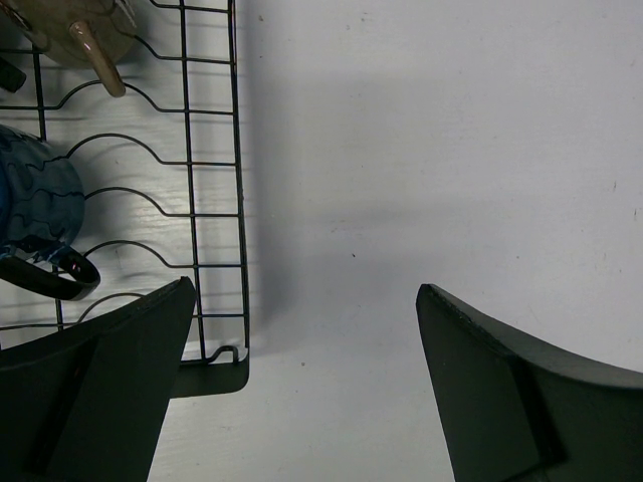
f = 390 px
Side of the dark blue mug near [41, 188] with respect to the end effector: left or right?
left
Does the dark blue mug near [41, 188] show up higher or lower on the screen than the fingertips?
higher
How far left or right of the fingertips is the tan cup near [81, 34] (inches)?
left by 4.9
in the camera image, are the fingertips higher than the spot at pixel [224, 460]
yes
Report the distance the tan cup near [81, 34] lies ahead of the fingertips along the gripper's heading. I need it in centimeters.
13.6
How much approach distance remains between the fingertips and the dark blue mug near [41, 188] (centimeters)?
7.0
